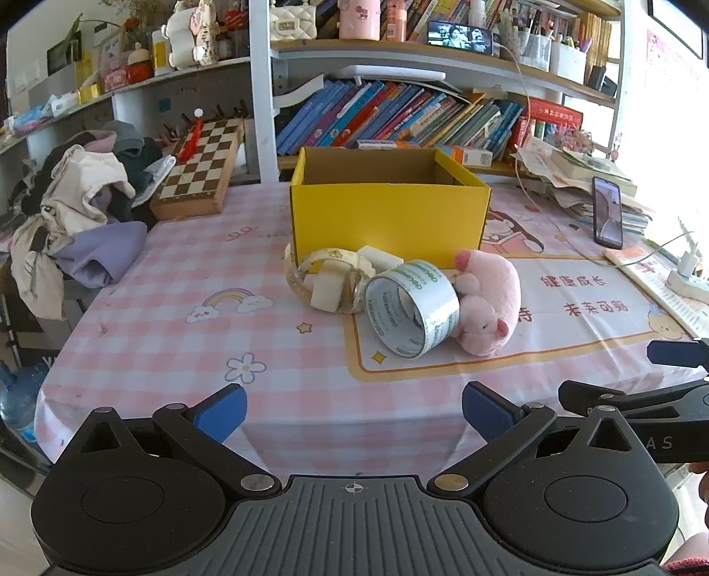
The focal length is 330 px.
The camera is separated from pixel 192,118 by 0.805 m.
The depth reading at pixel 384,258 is 0.370 m.
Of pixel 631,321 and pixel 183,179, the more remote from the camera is pixel 183,179.
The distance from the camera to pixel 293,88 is 0.619 m.
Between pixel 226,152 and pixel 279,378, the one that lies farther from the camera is pixel 226,152.
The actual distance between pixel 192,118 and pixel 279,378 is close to 0.928 m.
